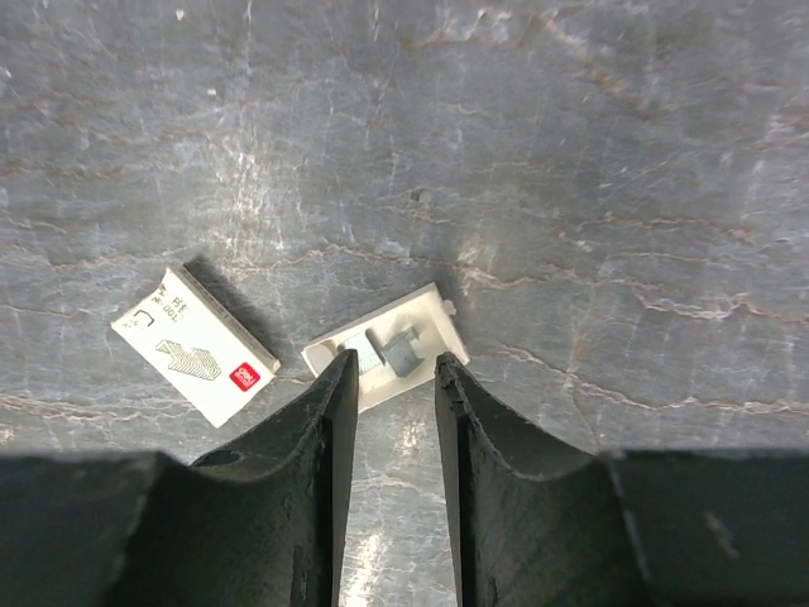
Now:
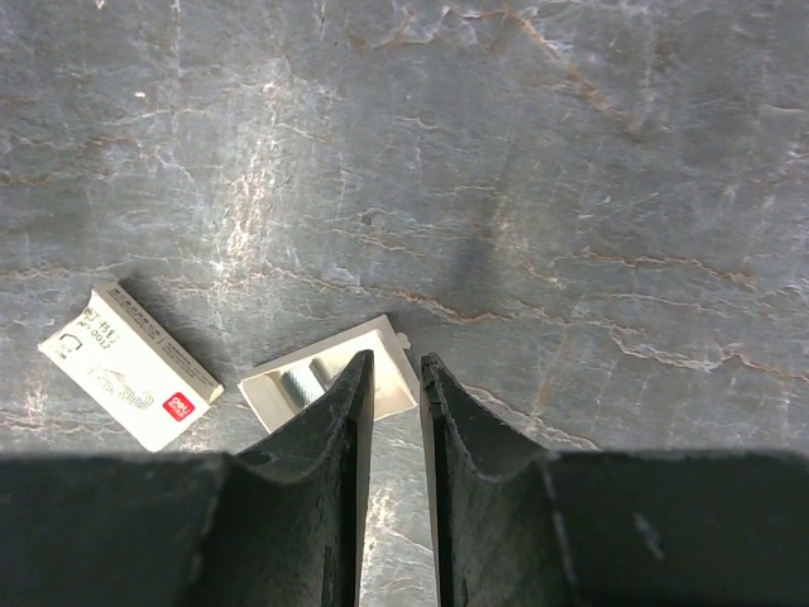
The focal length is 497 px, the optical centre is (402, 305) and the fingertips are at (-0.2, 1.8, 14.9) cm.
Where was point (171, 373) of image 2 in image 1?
[238, 344]
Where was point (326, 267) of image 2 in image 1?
[379, 241]
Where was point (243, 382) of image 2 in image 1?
[305, 351]
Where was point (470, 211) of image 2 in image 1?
[507, 185]
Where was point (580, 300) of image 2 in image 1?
[606, 260]
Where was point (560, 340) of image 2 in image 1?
[590, 299]
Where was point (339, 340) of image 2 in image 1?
[389, 309]
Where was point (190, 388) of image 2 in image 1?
[255, 359]
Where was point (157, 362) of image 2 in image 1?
[226, 333]
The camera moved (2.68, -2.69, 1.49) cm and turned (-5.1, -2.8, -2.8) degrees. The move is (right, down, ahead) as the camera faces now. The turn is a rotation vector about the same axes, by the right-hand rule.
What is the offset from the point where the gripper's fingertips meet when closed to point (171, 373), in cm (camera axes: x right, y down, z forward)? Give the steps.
Match in image 1: (238, 344)
Lens distortion: small
Corrected for the turn = (238, 344) rotated by (5.1, 2.8, 2.8) degrees = (264, 292)
Disparity in x = 264 − 171 = 93 px
Pixels from centre = 264 − 402 = -138 px
Depth = (focal length × move right − pixels from centre × move ahead) / disparity = (497 × 2.68 − (-138) × 1.49) / 93 = (1331.96 − (-205.62)) / 93 = 1537.58 / 93 = 16.5 cm
Right of the camera = (x − centre x) × depth / focal length = (171 − 402) × 16.5 / 497 = -7.7 cm
Down from the camera = (y − centre y) × depth / focal length = (373 − 305) × 16.5 / 497 = 2.3 cm
From the fingertips = (right, down, depth) − fingertips = (-7.7, 2.3, 16.5) − (-0.2, 1.8, 14.9) = (-7.5, 0.5, 1.6) cm
Between the fingers? no
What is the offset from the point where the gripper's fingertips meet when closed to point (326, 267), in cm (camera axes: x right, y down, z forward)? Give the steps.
Match in image 1: (379, 241)
Lens distortion: small
Corrected for the turn = (379, 241) rotated by (5.1, 2.8, 2.8) degrees = (407, 195)
Disparity in x = 407 − 326 = 81 px
Pixels from centre = 407 − 402 = 5 px
Depth = (focal length × move right − pixels from centre × move ahead) / disparity = (497 × 2.68 − 5 × 1.49) / 81 = (1331.96 − 7.45) / 81 = 1324.51 / 81 = 16.4 cm
Right of the camera = (x − centre x) × depth / focal length = (326 − 402) × 16.4 / 497 = -2.5 cm
Down from the camera = (y − centre y) × depth / focal length = (267 − 305) × 16.4 / 497 = -1.3 cm
From the fingertips = (right, down, depth) − fingertips = (-2.5, -1.3, 16.4) − (-0.2, 1.8, 14.9) = (-2.3, -3.1, 1.5) cm
Between the fingers? no
